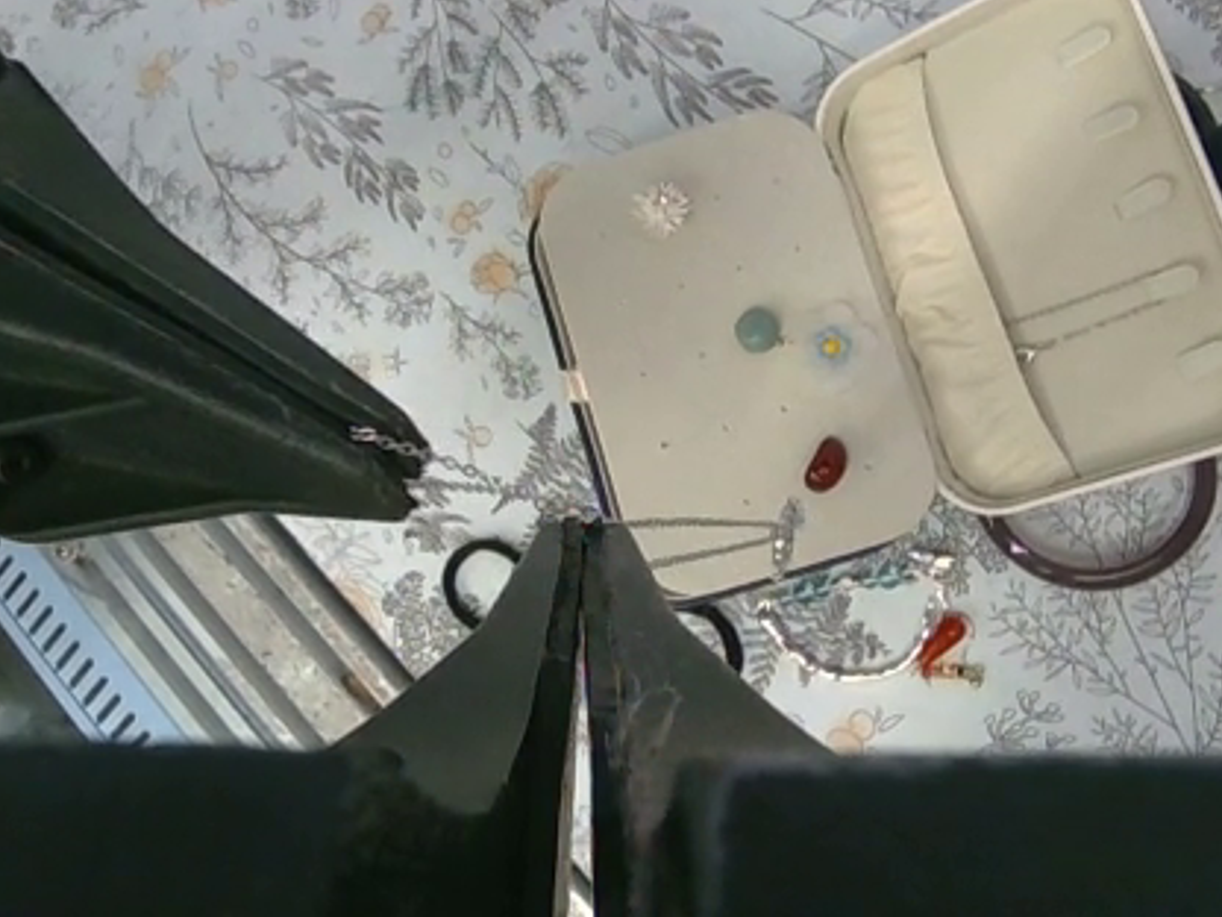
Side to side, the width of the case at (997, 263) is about 5.8 inches.
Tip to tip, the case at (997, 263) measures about 8.1 inches.
